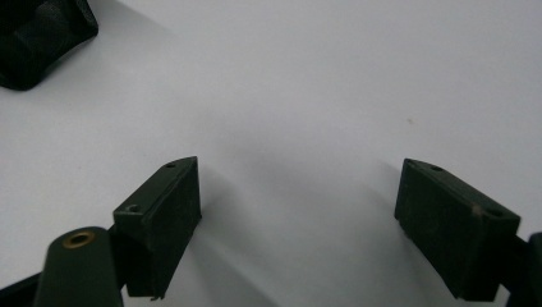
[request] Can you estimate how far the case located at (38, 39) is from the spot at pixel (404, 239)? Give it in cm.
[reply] 17.9 cm
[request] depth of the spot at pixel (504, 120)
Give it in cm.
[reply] 12.3 cm
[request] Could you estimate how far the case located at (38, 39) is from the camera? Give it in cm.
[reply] 12.8 cm
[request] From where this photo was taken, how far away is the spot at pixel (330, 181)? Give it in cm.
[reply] 11.0 cm
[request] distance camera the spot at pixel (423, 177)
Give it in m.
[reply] 0.077 m
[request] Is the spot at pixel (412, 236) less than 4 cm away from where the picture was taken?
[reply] no
